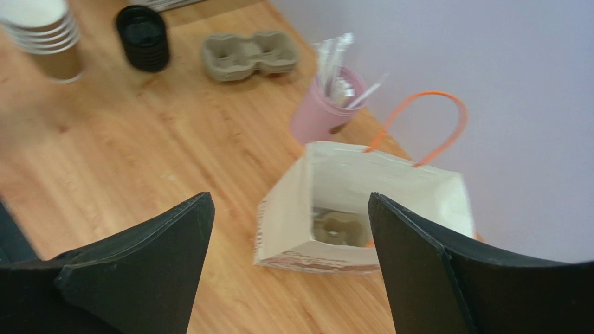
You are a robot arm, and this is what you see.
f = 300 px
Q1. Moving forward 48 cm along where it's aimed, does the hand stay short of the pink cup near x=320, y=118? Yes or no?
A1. No

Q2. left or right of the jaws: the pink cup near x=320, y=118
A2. That's right.

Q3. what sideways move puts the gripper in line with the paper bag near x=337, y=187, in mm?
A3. Best guess: 68 mm right.

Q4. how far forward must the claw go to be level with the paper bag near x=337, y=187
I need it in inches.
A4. 7.3 in ahead.

